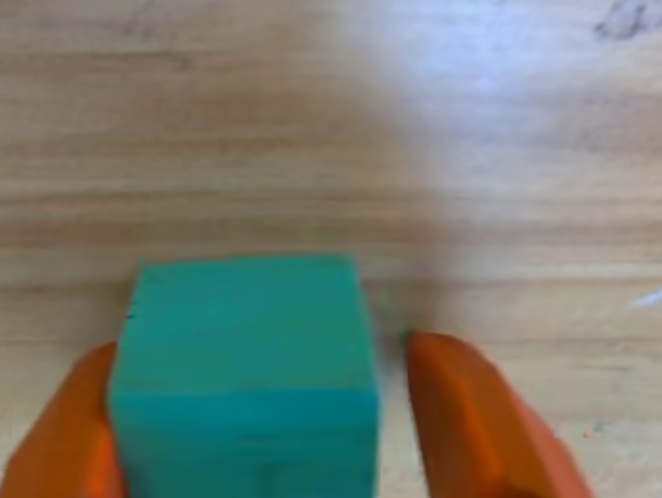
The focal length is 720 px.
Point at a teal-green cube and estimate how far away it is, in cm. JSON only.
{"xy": [242, 398], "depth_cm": 10.5}
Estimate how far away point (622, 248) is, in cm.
13.3
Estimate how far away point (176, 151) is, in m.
0.126
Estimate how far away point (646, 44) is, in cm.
11.3
